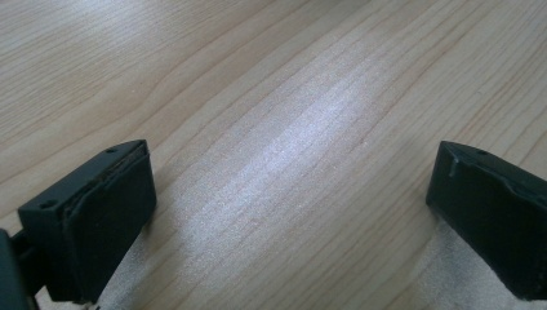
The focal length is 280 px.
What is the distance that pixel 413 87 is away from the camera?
0.375ft

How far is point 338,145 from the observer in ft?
0.340

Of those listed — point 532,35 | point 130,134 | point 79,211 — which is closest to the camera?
point 79,211

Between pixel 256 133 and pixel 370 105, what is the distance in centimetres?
4.7

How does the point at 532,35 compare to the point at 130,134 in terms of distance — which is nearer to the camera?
the point at 130,134

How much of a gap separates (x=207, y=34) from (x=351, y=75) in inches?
2.61

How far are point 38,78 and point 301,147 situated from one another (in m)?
0.111

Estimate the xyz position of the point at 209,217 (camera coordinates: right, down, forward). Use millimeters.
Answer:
(-21, 21, 93)

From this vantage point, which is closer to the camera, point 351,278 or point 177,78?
point 351,278

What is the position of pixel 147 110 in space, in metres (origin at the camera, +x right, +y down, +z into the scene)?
(-0.049, -0.017, 0.109)

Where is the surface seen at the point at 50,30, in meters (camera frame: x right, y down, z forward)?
(-0.099, -0.055, 0.124)

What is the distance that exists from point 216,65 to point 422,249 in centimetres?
10.3

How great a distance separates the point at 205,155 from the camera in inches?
4.00

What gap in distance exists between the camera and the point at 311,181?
0.322 ft

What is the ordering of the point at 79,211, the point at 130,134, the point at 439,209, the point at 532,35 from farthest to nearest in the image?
the point at 532,35 → the point at 130,134 → the point at 439,209 → the point at 79,211

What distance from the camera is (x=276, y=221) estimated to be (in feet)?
0.304

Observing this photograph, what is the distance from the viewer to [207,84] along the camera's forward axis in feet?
0.373

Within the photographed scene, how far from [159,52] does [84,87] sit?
0.109 feet

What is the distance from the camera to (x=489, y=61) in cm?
12.0

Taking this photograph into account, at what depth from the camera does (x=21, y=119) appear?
10.6 centimetres

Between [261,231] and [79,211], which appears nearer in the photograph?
[79,211]

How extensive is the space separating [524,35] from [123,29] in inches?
7.15

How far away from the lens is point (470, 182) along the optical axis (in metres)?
0.067
